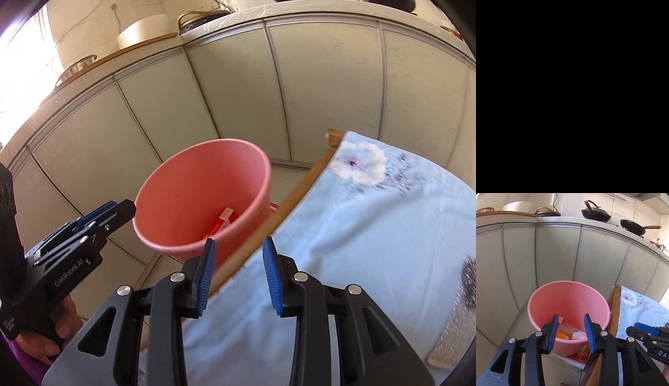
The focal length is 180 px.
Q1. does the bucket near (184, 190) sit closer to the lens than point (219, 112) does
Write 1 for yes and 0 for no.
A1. 1

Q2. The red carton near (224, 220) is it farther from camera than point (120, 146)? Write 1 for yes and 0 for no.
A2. 0

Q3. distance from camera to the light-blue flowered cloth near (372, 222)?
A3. 6.0 inches.

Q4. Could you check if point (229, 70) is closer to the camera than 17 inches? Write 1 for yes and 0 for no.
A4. 0

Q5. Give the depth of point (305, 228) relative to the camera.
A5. 6.9 inches.

